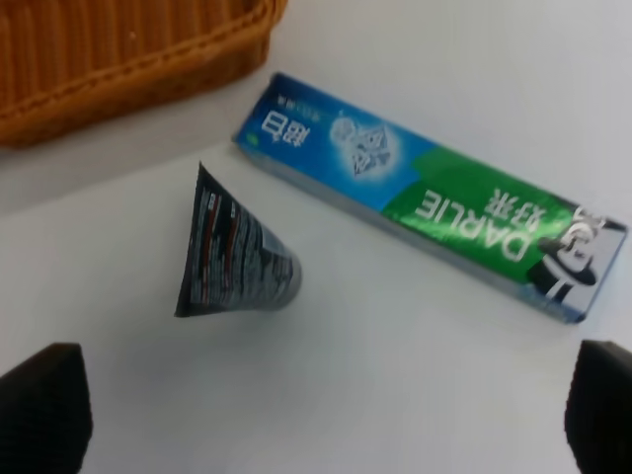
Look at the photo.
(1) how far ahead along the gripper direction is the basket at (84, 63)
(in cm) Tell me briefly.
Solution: Around 38.6 centimeters forward.
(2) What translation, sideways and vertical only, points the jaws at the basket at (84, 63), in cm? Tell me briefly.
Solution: Approximately 17.0 centimeters left and 1.7 centimeters up.
